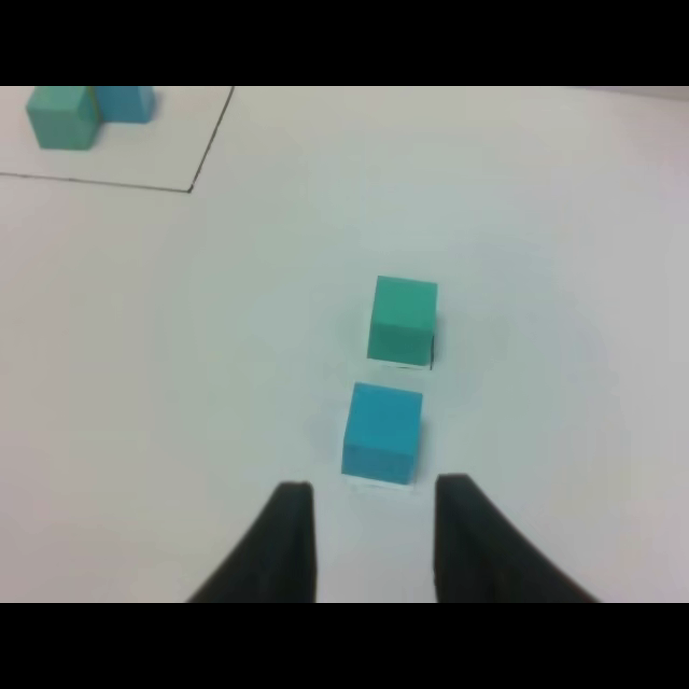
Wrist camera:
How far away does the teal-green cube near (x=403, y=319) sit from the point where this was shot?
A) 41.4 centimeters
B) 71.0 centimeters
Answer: A
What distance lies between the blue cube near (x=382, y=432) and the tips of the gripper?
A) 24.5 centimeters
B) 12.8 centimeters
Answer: A
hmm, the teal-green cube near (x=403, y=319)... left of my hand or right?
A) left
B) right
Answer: B
